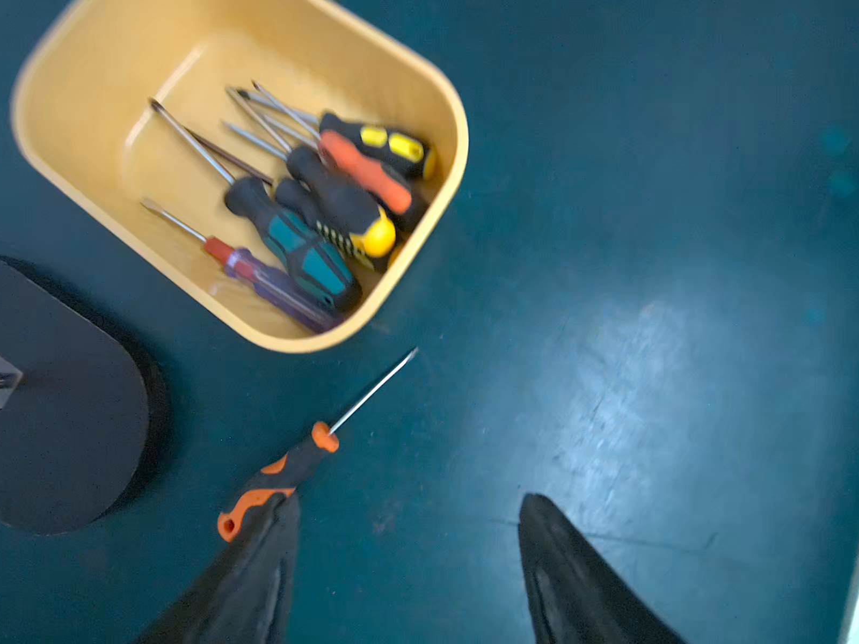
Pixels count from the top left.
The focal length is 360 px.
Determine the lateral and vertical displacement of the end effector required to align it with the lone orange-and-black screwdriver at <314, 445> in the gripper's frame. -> Left: 0.057 metres, down: 0.075 metres
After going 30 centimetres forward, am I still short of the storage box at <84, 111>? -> No
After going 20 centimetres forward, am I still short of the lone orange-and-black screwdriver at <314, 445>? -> No
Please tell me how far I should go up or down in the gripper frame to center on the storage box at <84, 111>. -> Up: 0.093 metres
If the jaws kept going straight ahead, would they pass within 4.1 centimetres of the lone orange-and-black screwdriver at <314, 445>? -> No
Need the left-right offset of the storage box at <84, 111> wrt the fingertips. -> Left: 0.211 metres
